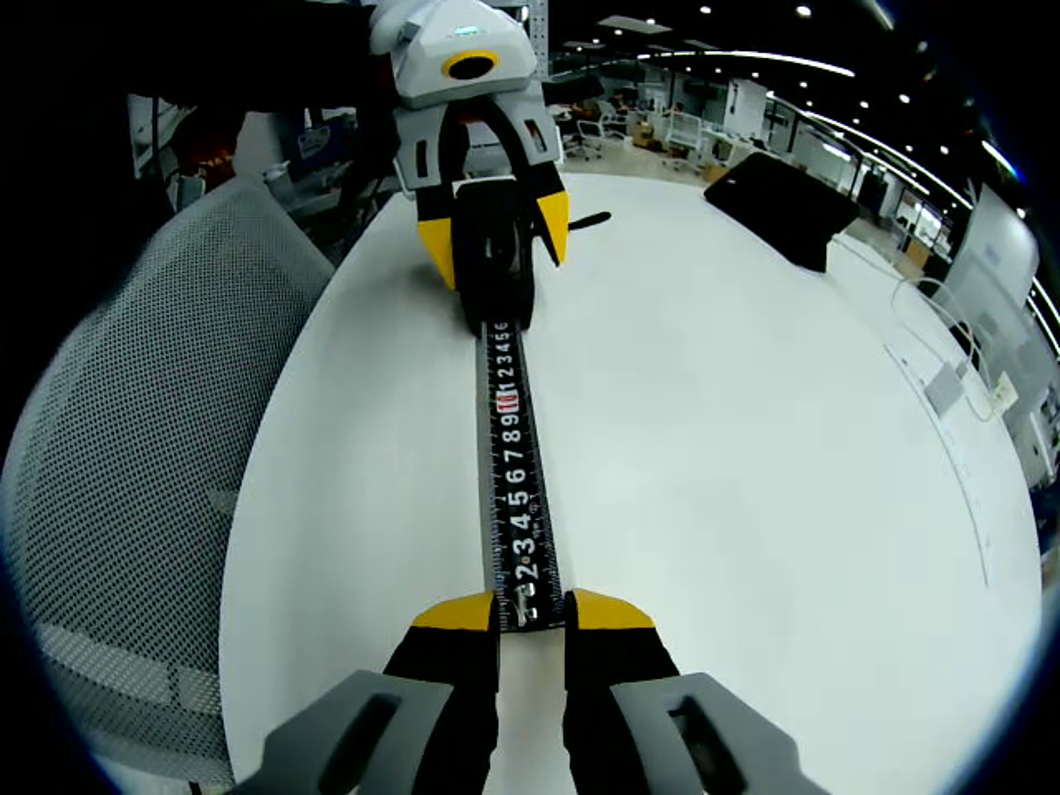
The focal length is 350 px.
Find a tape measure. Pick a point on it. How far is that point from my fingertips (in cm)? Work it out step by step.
Where the fingertips would meet: pixel (542, 579), depth ≈ 12.5 cm
Tape measure: pixel (524, 570), depth ≈ 11.9 cm
Forward = object depth - fingertip depth = 11.9 - 12.5 = -0.6 cm
Right of the fingertips ≈ -0.7 cm
Down from the fingertips ≈ -0.7 cm
Distance = √(forward² + right² + down²) = √((-0.6)² + (-0.7)² + (-0.7)²) = 1.2 cm
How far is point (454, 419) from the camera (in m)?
0.177
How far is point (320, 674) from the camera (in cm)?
10.1
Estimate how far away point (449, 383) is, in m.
0.192
